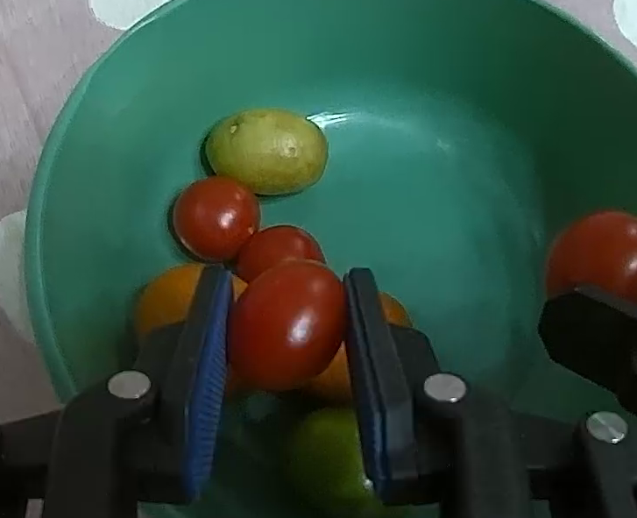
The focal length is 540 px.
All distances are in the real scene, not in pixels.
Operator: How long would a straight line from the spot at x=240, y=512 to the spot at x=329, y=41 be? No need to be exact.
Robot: 0.17 meters.
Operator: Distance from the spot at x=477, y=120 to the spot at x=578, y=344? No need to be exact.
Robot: 0.15 meters.
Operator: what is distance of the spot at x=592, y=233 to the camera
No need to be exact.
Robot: 0.11 meters.
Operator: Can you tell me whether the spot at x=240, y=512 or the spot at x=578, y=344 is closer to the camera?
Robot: The spot at x=578, y=344.
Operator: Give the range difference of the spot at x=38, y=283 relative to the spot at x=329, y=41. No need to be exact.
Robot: -0.09 meters.
